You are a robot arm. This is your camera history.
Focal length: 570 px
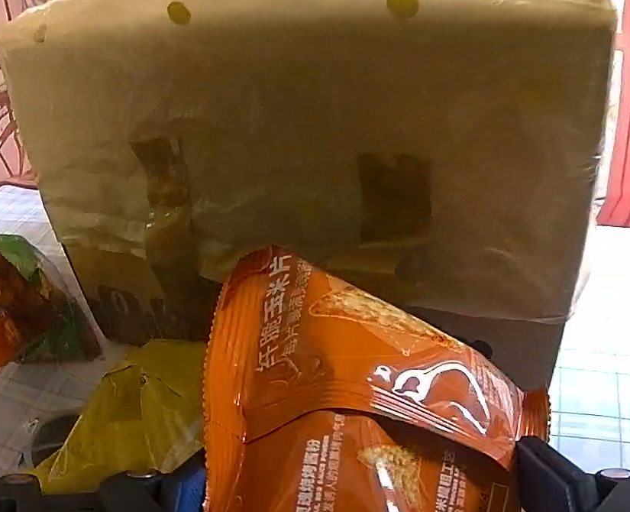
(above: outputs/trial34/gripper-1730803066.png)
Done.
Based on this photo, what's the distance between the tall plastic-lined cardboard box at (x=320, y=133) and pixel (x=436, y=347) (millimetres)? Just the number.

109

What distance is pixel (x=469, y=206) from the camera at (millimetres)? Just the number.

206

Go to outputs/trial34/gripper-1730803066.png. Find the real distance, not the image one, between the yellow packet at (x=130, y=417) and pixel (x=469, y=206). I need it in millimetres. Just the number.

168

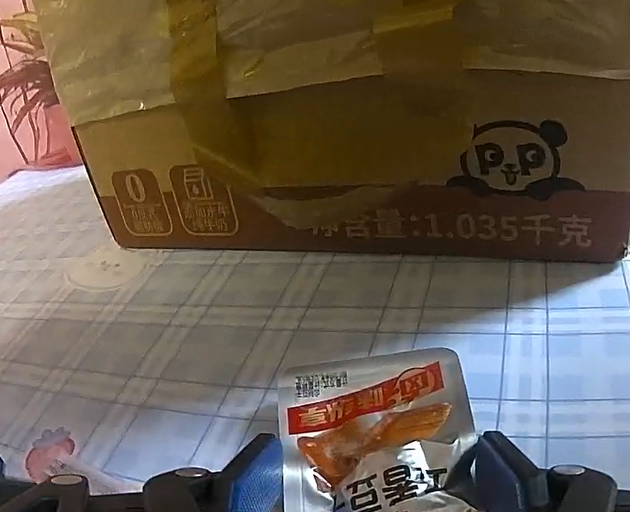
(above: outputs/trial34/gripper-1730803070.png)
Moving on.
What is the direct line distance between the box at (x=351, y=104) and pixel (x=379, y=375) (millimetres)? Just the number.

114

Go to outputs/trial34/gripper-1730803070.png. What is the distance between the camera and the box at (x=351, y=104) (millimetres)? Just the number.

226

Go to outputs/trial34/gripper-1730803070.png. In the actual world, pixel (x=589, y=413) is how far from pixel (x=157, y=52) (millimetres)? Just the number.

238

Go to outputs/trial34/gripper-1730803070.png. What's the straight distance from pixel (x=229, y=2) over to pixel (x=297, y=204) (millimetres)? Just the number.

98

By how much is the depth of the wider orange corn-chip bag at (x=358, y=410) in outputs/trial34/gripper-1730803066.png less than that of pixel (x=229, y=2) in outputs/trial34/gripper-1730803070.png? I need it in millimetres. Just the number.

113

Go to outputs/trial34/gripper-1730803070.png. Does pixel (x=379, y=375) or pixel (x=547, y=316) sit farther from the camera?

pixel (x=547, y=316)

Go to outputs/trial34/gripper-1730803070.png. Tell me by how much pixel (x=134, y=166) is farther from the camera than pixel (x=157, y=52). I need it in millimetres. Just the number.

48

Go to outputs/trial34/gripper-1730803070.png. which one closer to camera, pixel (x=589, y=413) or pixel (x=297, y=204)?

pixel (x=589, y=413)

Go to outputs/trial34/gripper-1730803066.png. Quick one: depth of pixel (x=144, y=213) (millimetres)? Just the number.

278

